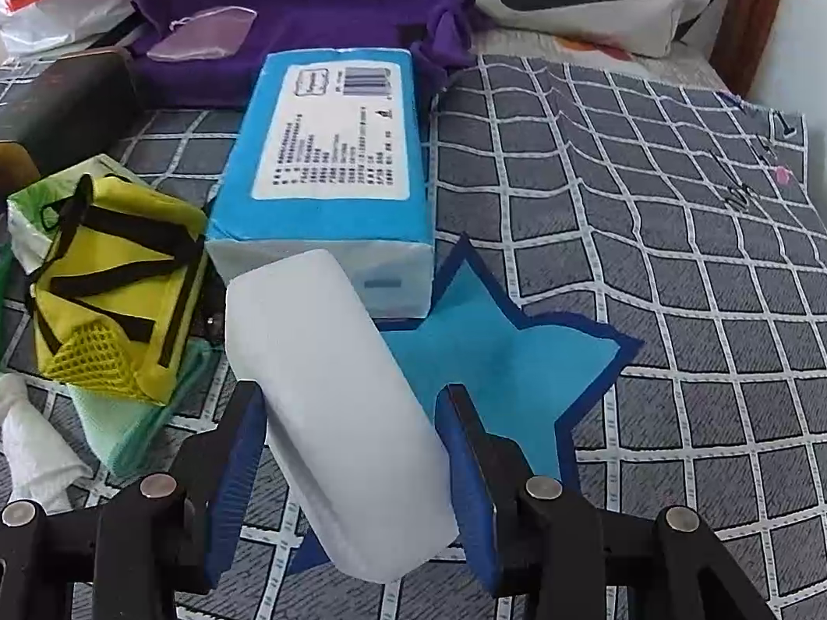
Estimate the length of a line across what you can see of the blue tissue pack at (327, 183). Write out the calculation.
Actual size ≈ 8.5 cm
Endpoints: (221, 183), (424, 183)
Apparent size = 424 - 221 = 203 px
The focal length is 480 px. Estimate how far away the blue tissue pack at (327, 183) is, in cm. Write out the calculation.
Depth = focal length * actual size / apparent size = 480 * 8.5 / 203 = 20.1 cm
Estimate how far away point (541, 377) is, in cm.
18.7
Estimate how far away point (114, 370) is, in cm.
16.5
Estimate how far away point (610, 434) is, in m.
0.17
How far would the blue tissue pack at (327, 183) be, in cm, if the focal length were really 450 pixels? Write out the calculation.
Depth = focal length * actual size / apparent size = 450 * 8.5 / 203 = 18.8 cm
